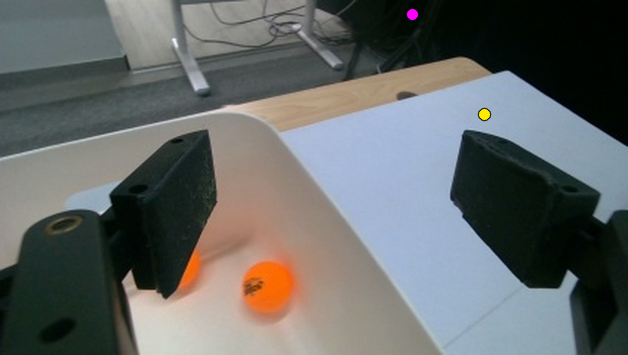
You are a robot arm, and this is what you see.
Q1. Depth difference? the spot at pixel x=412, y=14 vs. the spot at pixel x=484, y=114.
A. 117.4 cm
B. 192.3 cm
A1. A

